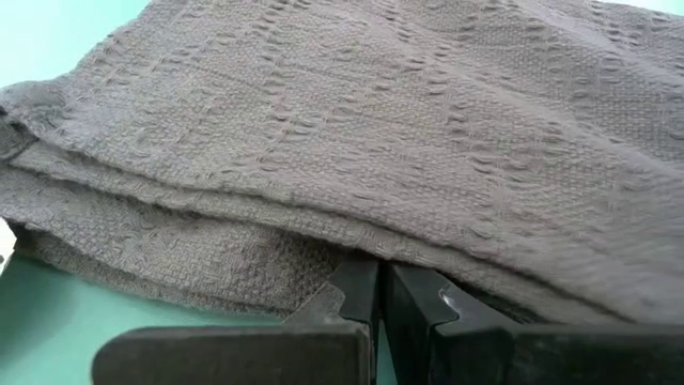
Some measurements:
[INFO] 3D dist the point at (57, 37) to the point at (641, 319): 21 centimetres
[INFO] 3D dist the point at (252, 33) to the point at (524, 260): 12 centimetres
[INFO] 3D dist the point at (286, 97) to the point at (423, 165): 5 centimetres
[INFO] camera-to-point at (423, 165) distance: 10 centimetres
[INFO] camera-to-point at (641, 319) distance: 8 centimetres
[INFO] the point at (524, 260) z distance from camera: 9 centimetres
